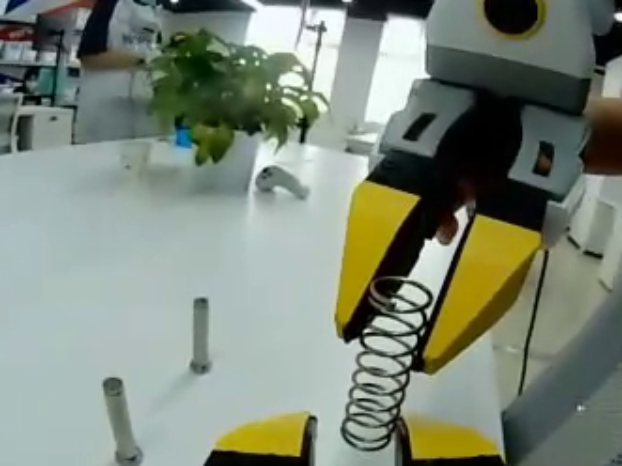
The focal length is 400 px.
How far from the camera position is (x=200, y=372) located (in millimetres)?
273

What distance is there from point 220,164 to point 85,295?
1.615 feet

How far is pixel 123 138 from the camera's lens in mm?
1340

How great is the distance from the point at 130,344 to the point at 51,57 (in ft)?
13.424

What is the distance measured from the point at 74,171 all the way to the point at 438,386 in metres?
0.855

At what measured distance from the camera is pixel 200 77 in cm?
73.2

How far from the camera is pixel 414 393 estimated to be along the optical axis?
0.283 meters

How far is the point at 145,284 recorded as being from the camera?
384mm

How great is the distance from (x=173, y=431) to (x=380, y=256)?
19.1 centimetres

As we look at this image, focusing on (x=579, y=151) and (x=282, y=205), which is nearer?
(x=579, y=151)

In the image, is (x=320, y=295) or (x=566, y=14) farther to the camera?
(x=320, y=295)

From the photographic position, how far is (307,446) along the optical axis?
88mm

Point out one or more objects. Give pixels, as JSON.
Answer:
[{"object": "spring", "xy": [386, 356]}]

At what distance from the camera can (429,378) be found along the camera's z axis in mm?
304

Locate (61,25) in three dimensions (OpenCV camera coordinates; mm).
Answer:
(-2442, -1907, 2830)

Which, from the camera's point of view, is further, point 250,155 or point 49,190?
point 250,155

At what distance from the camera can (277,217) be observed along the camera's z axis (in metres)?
0.694

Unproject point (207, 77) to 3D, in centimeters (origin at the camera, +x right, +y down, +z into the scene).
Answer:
(-21.2, -30.4, 73.0)
